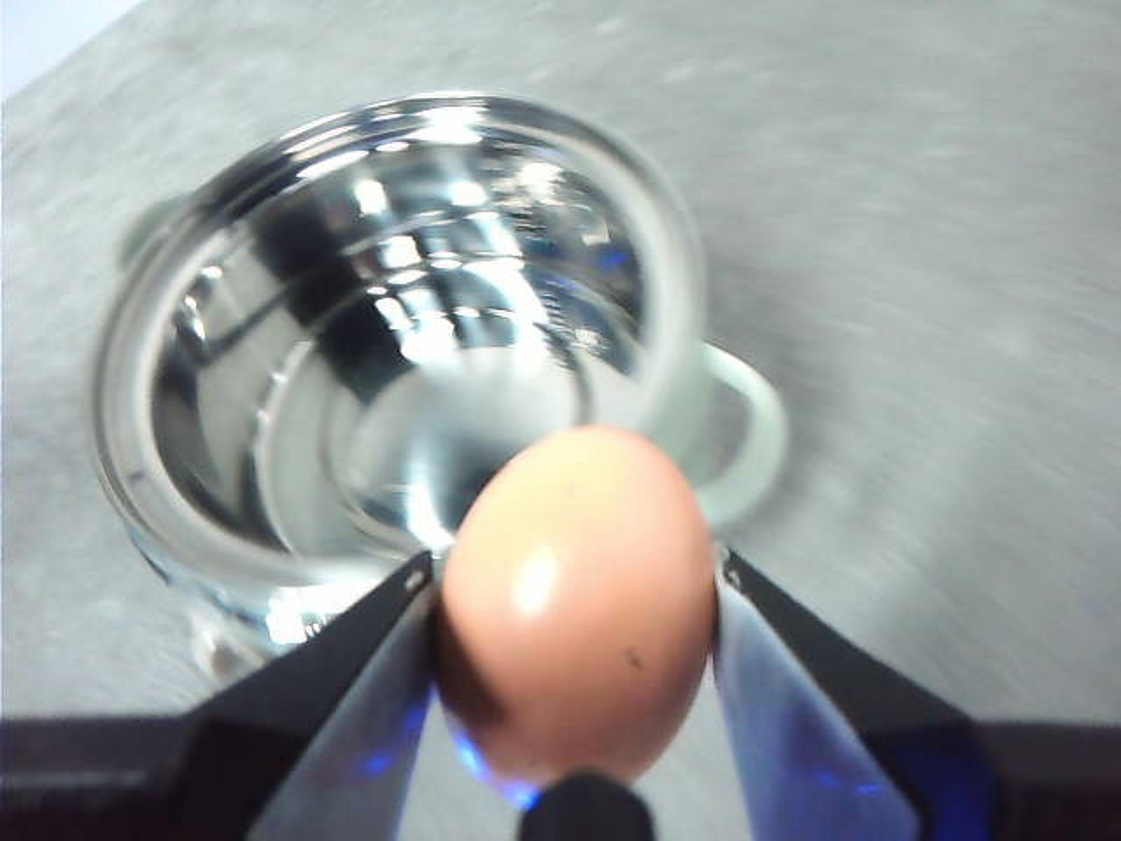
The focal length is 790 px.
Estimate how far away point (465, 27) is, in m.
0.633
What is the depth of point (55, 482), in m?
0.457
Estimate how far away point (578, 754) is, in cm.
10.2
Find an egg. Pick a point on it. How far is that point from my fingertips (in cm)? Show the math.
Where the fingertips would meet: pixel (573, 570), depth ≈ 13.4 cm
Egg: pixel (578, 603), depth ≈ 10.3 cm
Ahead = object depth - fingertip depth = 10.3 - 13.4 = -3.1 cm
Right of the fingertips ≈ 0.1 cm
Down from the fingertips ≈ -0.2 cm
Distance = sqrt(ahead^2 + right^2 + down^2) = sqrt((-3.1)^2 + 0.1^2 + (-0.2)^2) = 3.1 cm
